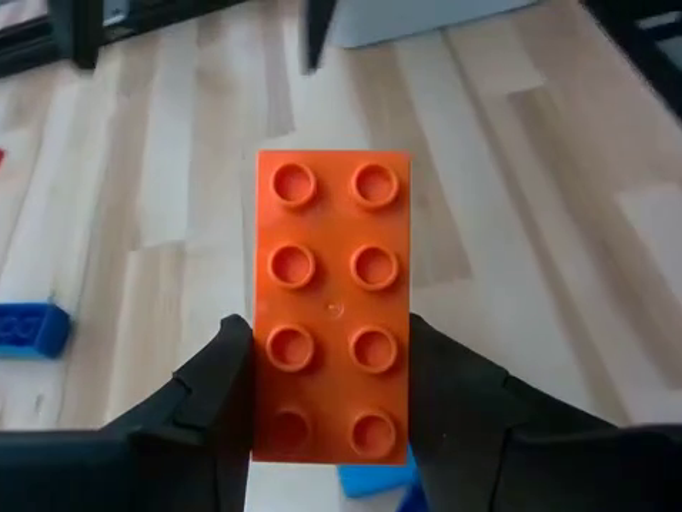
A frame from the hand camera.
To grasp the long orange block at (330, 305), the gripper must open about 1.2in.
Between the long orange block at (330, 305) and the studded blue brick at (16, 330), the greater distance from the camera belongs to the studded blue brick.
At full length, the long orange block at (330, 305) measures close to 2.5in.
